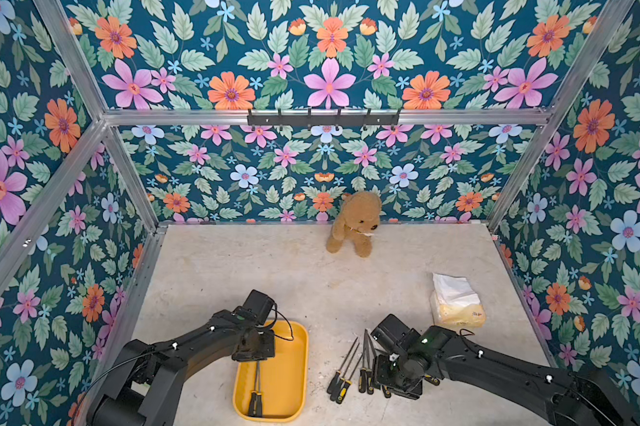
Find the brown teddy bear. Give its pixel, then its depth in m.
(357, 221), 1.018 m
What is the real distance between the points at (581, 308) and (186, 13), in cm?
116.0
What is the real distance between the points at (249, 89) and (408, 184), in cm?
56.9
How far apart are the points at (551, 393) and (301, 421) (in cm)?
54.0
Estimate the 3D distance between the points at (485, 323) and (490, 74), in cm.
63.9
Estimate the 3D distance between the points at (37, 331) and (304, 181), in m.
0.796
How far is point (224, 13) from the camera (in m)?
0.775
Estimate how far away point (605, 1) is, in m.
0.766
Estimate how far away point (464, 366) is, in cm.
55.3
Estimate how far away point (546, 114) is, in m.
0.938
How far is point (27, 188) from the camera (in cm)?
73.1
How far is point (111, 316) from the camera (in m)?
1.033
